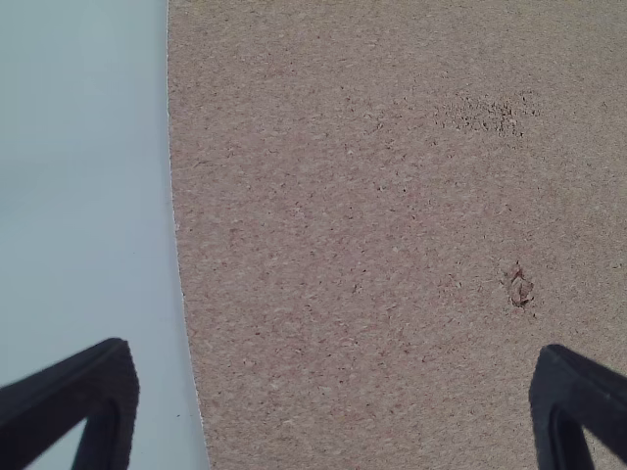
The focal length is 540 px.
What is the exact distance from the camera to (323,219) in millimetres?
189

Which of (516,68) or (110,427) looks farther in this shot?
(516,68)

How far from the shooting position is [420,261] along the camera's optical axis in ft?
0.621

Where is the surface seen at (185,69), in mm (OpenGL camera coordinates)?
(-60, 69, -196)

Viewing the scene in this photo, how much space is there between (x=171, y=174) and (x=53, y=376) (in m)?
0.128

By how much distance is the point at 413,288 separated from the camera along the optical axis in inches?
7.36

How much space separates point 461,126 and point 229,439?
14.5cm

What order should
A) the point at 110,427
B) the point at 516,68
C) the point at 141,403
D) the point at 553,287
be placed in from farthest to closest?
the point at 516,68, the point at 553,287, the point at 141,403, the point at 110,427

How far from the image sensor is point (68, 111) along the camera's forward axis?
7.40 inches

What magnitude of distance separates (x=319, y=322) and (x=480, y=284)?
60mm

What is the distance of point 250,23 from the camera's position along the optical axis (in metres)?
0.204

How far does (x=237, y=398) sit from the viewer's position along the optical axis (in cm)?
17.2

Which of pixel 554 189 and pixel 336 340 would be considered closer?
pixel 336 340

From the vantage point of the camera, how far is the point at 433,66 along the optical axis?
0.208 m

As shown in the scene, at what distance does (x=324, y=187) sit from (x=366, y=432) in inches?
3.42

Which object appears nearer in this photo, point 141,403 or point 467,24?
point 141,403

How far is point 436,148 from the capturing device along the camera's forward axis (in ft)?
0.656

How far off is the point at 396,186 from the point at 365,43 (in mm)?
63

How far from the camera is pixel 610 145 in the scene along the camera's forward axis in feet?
0.699

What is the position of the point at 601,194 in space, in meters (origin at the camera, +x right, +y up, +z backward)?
(0.113, 0.022, -0.206)

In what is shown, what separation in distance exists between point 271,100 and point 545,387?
149 mm

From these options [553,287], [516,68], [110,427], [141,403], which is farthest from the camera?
[516,68]

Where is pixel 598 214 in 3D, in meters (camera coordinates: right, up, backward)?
(0.110, 0.012, -0.204)
